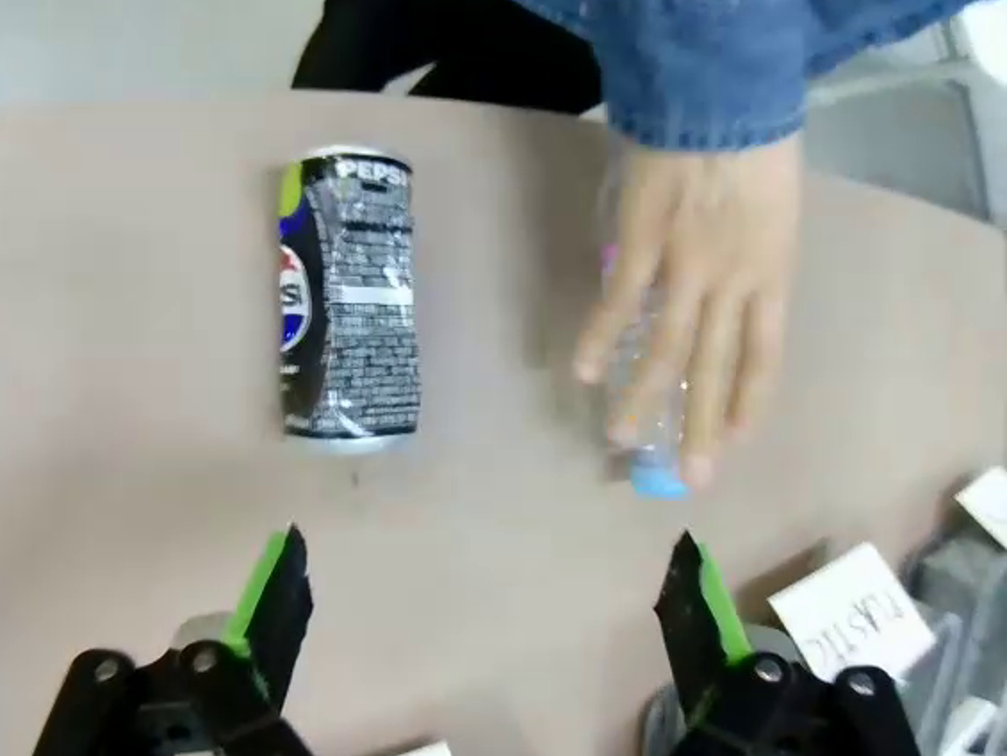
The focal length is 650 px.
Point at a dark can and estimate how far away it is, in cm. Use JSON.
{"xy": [352, 373], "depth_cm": 23.4}
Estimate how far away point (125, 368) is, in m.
0.24
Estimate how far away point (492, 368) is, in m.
0.31
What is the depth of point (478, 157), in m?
0.30
